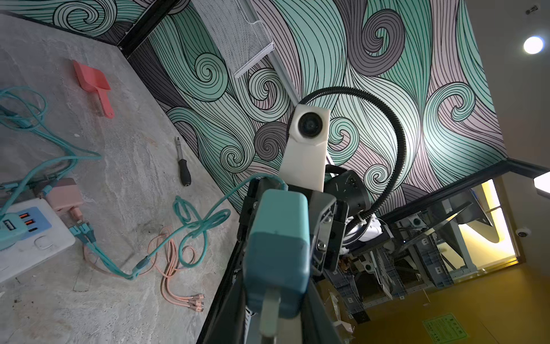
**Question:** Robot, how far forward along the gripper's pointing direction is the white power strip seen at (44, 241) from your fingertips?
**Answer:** 5.4 inches.

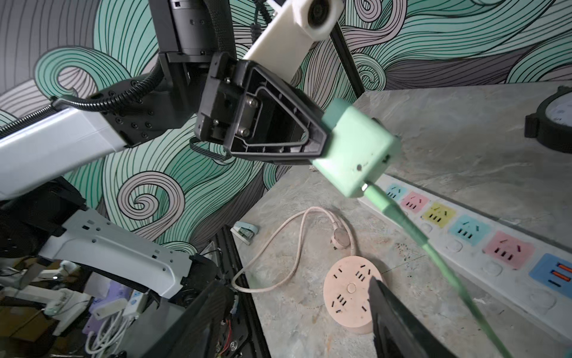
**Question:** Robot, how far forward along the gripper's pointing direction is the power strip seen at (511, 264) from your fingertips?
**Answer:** 4.0 inches.

